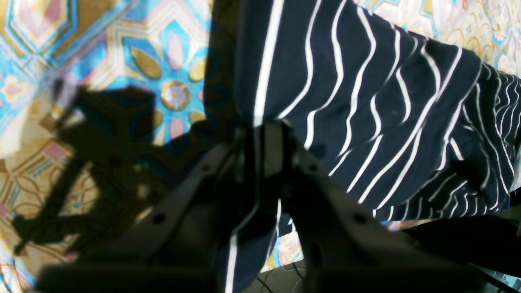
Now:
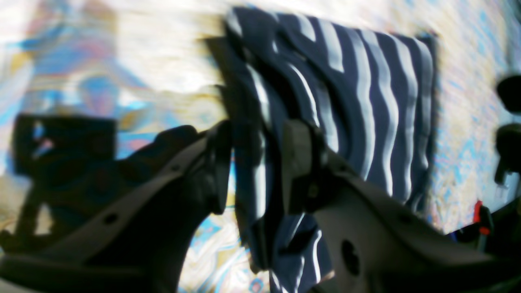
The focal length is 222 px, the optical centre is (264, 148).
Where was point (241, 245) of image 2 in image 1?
hidden
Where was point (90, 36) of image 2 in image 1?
out of view
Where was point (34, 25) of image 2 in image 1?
out of view
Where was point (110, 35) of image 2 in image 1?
out of view
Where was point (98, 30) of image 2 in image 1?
out of view
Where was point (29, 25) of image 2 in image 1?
out of view
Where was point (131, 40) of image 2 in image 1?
out of view
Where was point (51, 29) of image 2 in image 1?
out of view
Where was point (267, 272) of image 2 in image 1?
hidden
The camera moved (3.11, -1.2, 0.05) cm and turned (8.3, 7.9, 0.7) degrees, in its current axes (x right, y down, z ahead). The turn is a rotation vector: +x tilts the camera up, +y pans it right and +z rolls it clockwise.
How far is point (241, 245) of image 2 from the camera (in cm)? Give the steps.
In image 1: hidden, so can't triangulate
Estimated depth ≈ 18.0 cm
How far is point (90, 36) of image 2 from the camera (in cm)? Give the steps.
In image 1: out of view, so can't triangulate
Estimated depth ≈ 11.8 cm
